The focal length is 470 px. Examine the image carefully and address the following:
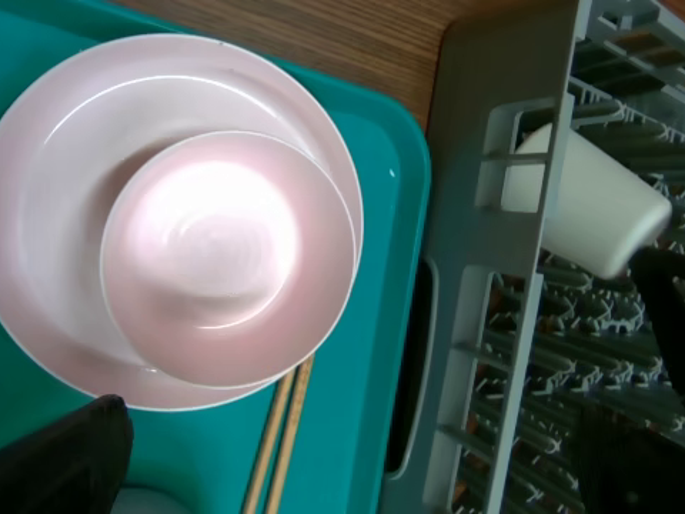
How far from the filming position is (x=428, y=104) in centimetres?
32.0

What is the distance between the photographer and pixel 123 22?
21.6 centimetres

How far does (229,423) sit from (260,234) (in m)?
0.113

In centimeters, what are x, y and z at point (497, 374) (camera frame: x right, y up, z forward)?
(9.1, -6.9, 27.0)

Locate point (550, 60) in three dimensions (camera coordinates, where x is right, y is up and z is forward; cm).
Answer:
(11.1, 10.5, 24.4)

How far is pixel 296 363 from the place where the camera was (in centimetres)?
23.5

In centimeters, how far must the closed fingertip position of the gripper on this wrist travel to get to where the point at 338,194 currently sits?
15.4

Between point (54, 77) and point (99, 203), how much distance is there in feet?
0.190

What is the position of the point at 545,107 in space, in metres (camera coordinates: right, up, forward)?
(0.110, 0.081, 0.247)

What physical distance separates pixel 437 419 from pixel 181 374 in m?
0.160

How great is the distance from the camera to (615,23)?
0.282 metres

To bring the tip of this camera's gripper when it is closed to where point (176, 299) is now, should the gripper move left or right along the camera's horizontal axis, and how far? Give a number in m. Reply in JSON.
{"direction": "left", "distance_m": 0.088}

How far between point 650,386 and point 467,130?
33.4 cm

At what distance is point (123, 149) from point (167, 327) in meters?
0.090

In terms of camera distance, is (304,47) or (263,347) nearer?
(263,347)

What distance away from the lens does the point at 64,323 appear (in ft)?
0.729

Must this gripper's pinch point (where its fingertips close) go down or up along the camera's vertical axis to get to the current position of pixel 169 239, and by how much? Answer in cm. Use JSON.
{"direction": "up", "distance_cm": 4.3}

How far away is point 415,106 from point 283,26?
102 mm

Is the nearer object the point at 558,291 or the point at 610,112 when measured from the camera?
the point at 610,112

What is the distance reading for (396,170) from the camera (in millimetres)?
308

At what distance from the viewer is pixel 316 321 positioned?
0.248 metres

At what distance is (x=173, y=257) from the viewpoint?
0.241 meters

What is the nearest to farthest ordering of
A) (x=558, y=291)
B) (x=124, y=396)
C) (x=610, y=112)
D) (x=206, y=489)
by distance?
(x=124, y=396) < (x=206, y=489) < (x=610, y=112) < (x=558, y=291)

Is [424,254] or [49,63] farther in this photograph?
[424,254]

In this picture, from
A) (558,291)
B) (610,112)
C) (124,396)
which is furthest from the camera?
(558,291)

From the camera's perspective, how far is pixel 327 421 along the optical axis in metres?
0.307

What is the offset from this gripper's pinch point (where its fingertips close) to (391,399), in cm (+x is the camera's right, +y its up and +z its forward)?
(3.2, -6.3, 21.9)
